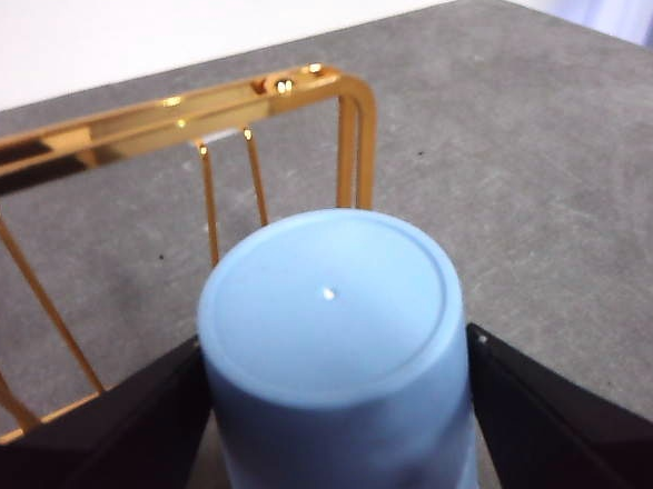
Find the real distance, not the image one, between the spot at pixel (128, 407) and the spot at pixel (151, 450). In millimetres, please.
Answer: 12 mm
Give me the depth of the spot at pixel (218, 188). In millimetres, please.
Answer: 404 mm
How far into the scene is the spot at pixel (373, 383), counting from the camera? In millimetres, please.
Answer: 88 mm
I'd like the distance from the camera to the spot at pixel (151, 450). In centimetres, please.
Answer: 9.6 cm
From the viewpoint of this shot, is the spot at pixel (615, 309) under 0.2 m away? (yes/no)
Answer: no
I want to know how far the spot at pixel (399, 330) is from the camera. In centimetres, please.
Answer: 9.5 cm
